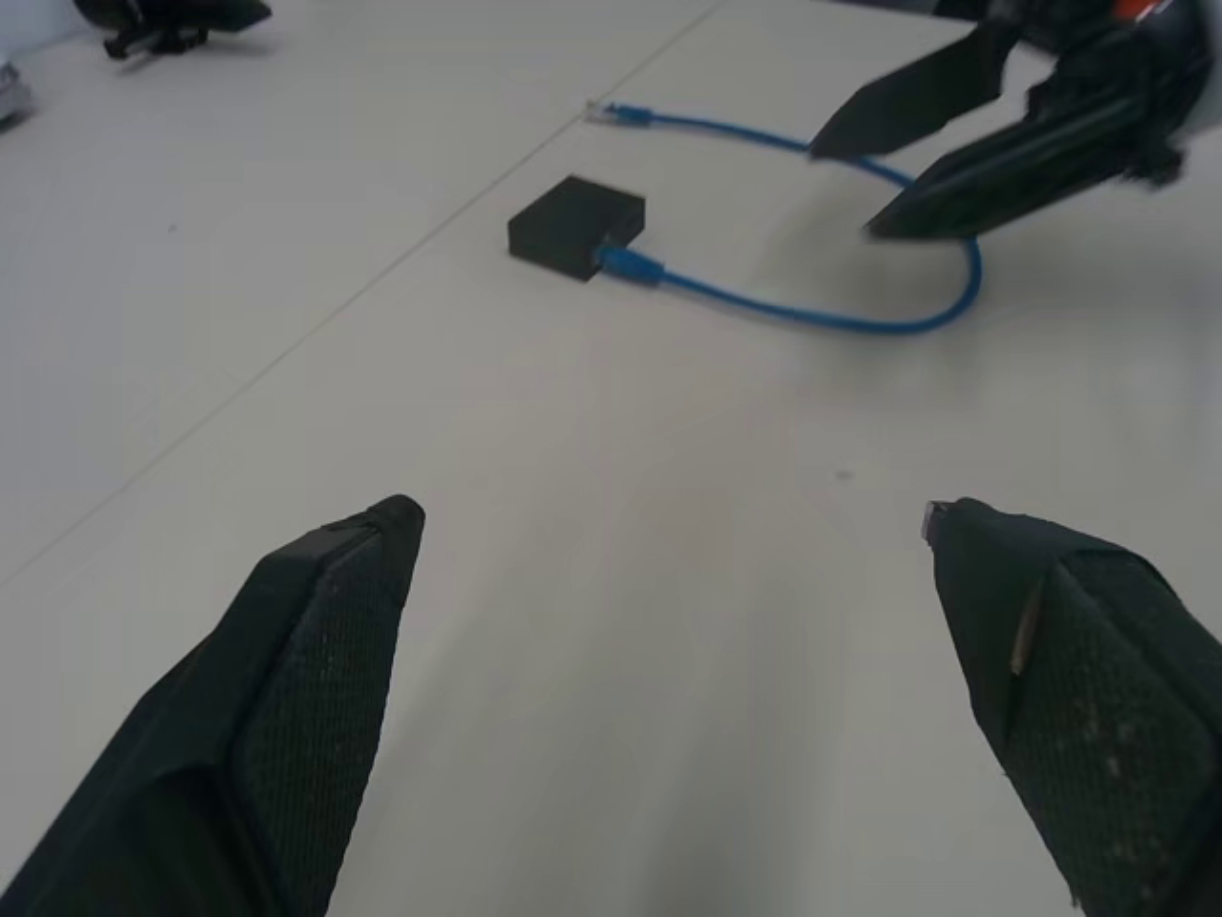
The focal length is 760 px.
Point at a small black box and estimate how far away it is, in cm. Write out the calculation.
Pixel: (558, 234)
Endpoints: (525, 210), (627, 243)
Size in pixels = √((627 − 525)² + (243 − 210)²) = 107 px
Physical size ≈ 5.0 cm
Depth = focal length × physical size / size in pixels = 760 × 5.0 / 107 = 35.5 cm
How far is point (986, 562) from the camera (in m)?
0.08
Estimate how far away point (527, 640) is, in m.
0.21
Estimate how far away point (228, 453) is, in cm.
25.9
